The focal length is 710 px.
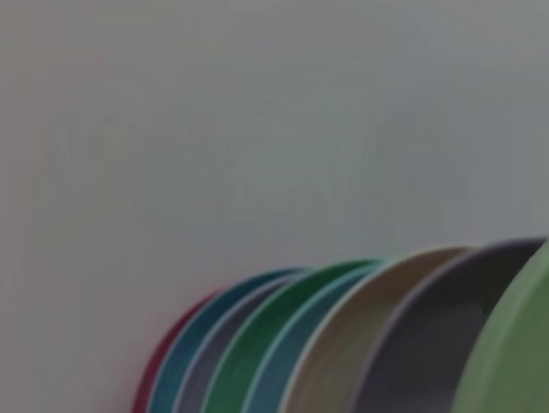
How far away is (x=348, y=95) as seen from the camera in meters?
0.442

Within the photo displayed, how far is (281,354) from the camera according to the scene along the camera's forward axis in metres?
0.280

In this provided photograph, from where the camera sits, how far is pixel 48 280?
376mm

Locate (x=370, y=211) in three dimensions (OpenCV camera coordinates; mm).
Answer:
(59, 3, 445)

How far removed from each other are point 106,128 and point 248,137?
82mm

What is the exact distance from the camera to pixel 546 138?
1.545 ft

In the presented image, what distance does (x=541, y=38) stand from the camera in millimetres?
476

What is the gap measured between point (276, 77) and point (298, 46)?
0.93 inches

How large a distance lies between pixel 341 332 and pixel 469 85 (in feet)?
0.824

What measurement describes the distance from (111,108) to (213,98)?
0.192 feet

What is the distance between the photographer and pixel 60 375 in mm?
375

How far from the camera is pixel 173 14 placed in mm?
409

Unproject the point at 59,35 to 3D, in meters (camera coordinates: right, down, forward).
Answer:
(-0.120, -0.095, 0.393)

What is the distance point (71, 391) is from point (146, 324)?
5.1 centimetres

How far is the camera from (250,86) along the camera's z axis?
41.9 centimetres

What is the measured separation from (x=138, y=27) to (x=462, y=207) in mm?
225

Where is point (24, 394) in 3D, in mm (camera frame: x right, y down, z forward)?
(-128, 96, 368)

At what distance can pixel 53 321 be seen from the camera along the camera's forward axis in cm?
37.5
